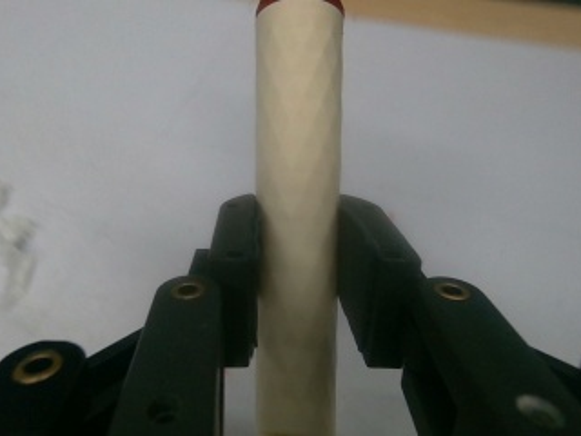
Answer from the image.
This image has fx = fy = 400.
> Which is closer to the camera if you compare the surface at 373,278 and the surface at 574,160? Reply in plain English.
Should be the surface at 373,278.
> Farther one, the surface at 40,360 or the surface at 142,184? Reply in plain English.
I'd go with the surface at 142,184.
> Not the pixel distance, the real one: how far is the surface at 574,160 from the surface at 142,184? Reply in plain English.
approx 23.9 centimetres
> What distance separates the surface at 471,149 from the camera? Reply in plain English.
The depth is 23.0 centimetres.
> Which is at less depth: the surface at 494,97 or the surface at 191,317? Reply in plain English.
the surface at 191,317
> Measure the straight-line distance from the surface at 471,149 to the surface at 373,278. Reply in plain English.
~18.2 centimetres
